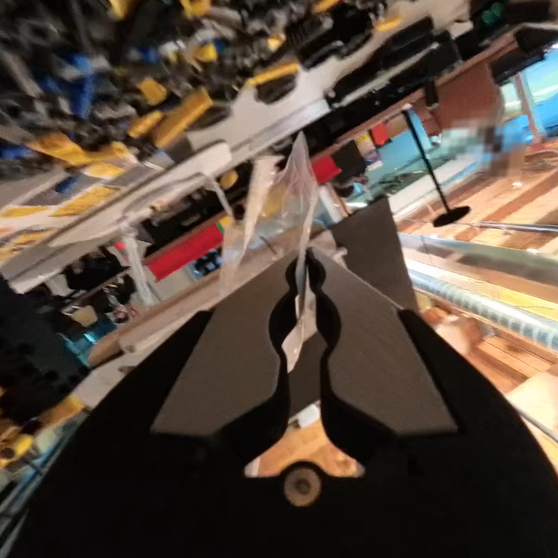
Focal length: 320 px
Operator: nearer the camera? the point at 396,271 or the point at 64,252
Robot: point at 396,271
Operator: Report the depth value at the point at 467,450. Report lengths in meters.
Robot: 0.057
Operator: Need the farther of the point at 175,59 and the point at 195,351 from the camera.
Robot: point at 175,59
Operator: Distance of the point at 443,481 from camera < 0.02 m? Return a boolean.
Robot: false
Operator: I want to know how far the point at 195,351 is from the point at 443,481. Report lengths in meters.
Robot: 0.061
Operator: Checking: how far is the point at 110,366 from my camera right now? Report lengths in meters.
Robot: 0.400
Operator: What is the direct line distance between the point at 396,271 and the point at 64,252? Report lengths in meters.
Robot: 0.504
